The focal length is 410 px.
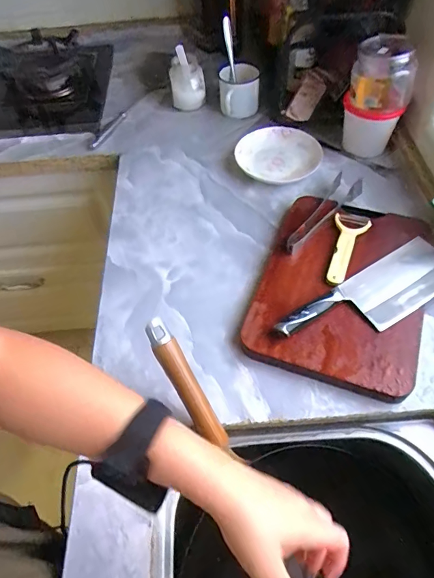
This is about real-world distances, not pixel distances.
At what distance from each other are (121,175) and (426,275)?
2.063 feet

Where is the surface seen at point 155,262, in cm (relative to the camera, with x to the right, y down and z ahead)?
(-10.5, -4.7, 70.1)

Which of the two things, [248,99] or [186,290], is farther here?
[248,99]

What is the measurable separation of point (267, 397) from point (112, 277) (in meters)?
0.338

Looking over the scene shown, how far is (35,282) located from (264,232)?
836 millimetres

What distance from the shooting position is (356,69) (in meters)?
0.770

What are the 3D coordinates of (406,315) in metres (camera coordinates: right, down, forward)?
(0.278, 0.039, 0.596)

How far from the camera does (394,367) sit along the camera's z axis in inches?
21.70

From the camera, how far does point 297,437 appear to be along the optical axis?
22.03 inches

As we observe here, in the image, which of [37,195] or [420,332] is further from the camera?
[37,195]

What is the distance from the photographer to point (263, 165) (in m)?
0.831

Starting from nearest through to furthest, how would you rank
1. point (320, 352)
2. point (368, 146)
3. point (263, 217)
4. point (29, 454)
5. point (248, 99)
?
point (320, 352), point (29, 454), point (263, 217), point (368, 146), point (248, 99)

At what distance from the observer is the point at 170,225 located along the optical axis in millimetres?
771

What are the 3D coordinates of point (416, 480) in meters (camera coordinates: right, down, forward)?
(0.311, 0.299, 0.634)

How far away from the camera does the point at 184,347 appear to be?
606 mm

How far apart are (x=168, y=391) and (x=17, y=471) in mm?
274

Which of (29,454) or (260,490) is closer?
(260,490)

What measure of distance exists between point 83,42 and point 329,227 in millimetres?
933

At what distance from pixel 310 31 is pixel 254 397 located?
0.789m

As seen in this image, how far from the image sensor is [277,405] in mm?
549

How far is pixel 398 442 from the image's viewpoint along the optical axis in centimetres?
55.0

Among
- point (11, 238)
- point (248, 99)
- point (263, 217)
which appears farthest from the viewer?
point (11, 238)

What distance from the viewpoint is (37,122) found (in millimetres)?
1106
